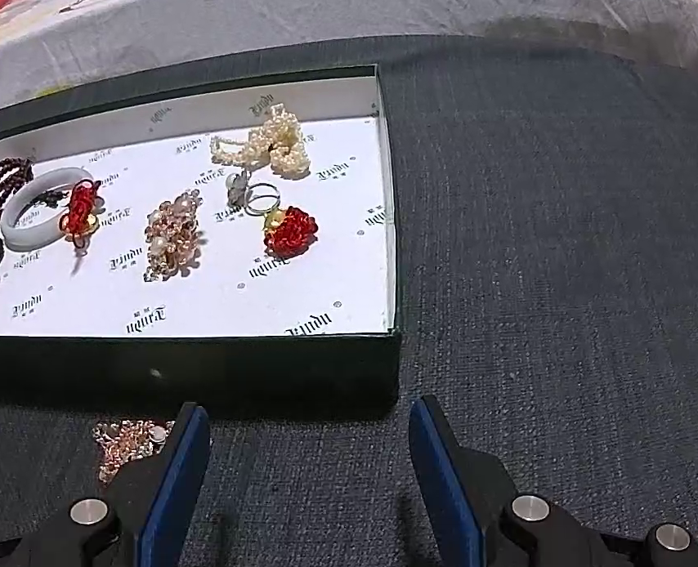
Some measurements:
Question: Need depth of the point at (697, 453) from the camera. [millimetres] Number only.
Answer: 139

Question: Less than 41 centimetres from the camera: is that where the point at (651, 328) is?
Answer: yep

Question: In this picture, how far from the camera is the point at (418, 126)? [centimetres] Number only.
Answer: 31.1

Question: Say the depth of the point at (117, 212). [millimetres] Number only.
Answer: 266

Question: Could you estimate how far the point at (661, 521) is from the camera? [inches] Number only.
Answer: 4.9

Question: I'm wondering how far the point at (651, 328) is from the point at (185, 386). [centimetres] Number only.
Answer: 18.6

